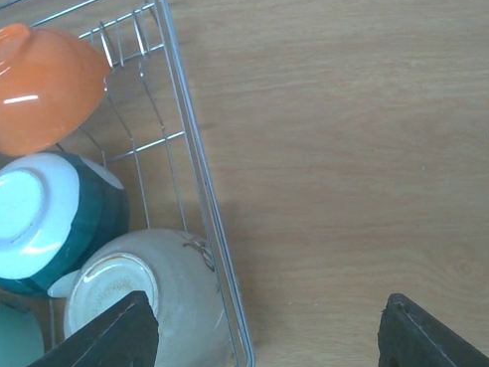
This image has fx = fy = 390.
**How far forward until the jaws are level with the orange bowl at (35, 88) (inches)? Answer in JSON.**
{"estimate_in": 8.0}

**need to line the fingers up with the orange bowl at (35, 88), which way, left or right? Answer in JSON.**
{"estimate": "left"}

